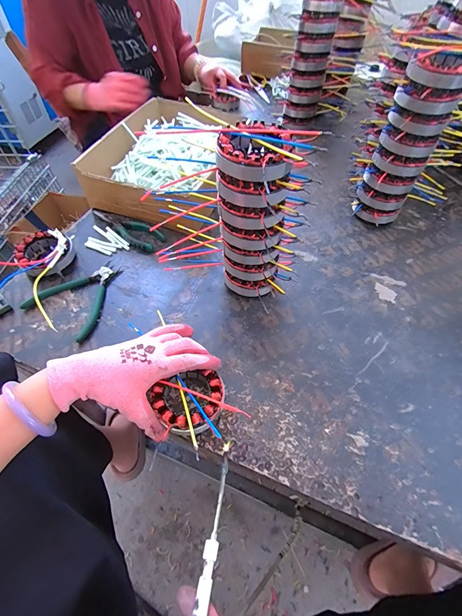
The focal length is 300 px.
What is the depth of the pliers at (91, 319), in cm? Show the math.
Edge pixels: (120, 270), (76, 342)
True size across the line of sight ≈ 13.1 cm
Apparent size = √((120 − 76)² + (342 − 270)²) = 84 px
Distance from the camera = focal length × true size / apparent size = 300 × 13.1 / 84 = 46.8 cm
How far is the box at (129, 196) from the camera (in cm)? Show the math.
Edge pixels: (72, 167), (238, 117)
True size across the line of sight ≈ 36.5 cm
Apparent size = √((238 − 72)² + (167 − 117)²) = 173 px
Distance from the camera = focal length × true size / apparent size = 300 × 36.5 / 173 = 63.3 cm
